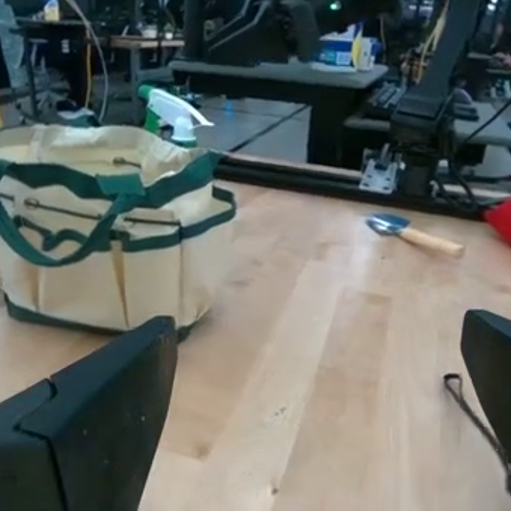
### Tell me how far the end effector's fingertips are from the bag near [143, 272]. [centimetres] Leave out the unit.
24.0

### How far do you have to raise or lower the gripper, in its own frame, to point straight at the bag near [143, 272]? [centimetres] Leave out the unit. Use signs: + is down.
7.5

